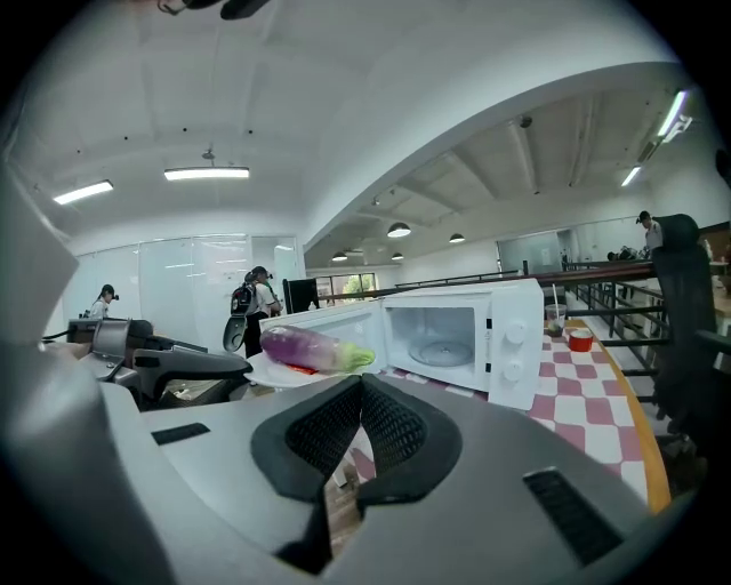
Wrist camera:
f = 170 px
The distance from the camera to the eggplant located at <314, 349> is 6.8 inches.
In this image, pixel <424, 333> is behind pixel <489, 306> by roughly 15.6 inches.
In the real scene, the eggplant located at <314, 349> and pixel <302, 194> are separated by 174.9 inches, point to point.
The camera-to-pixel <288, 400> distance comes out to 2.9 inches.
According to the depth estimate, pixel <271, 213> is 131.6 inches from the camera.
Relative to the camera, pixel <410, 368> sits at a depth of 19.9 inches.
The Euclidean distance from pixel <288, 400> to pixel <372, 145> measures 93.3 inches.
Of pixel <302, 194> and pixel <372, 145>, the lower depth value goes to pixel <372, 145>.
